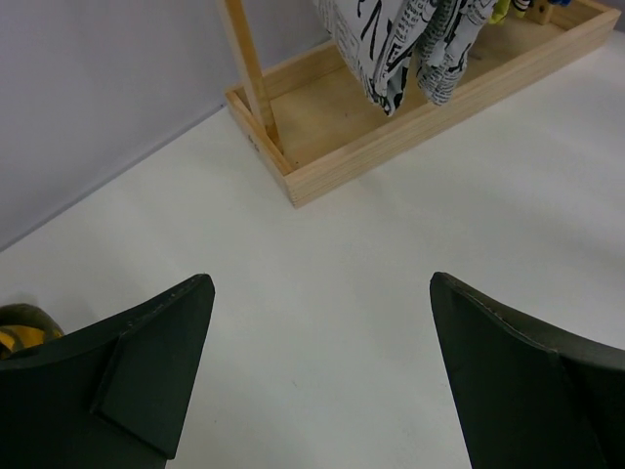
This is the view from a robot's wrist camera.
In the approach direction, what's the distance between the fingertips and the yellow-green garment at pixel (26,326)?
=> ~6.2cm
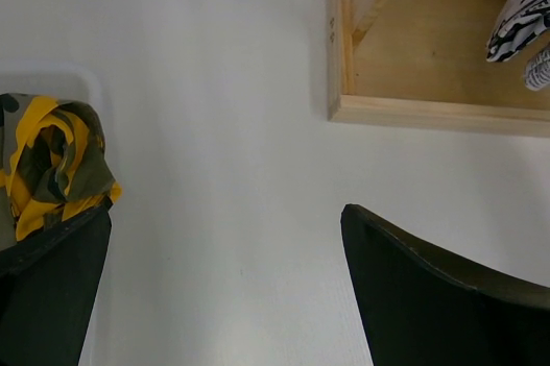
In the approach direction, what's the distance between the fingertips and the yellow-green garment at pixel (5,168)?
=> ~15.1cm
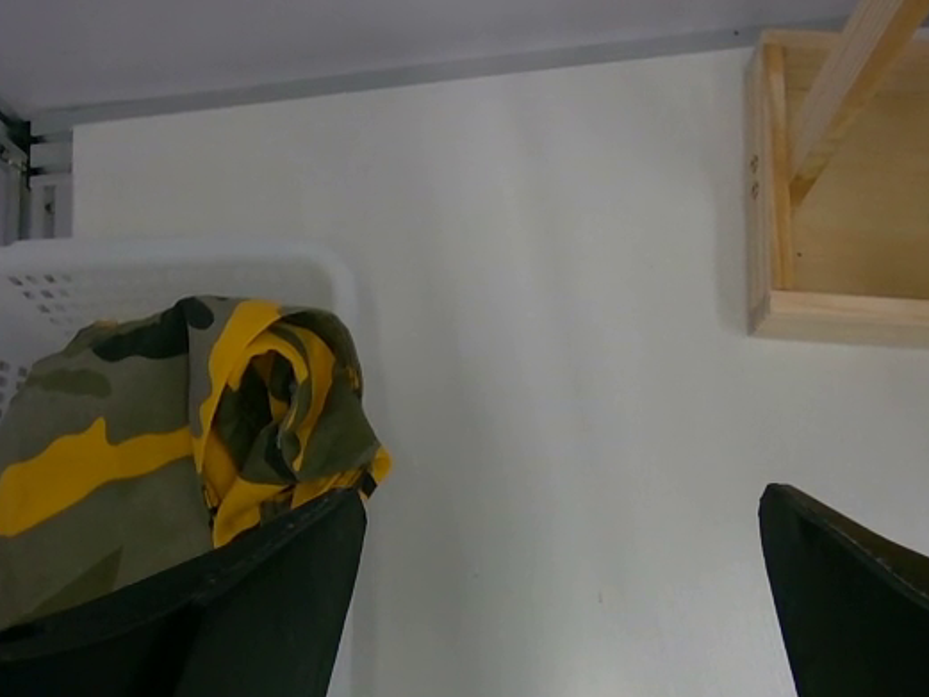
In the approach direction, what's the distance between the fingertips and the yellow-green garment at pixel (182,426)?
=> ~16.6cm
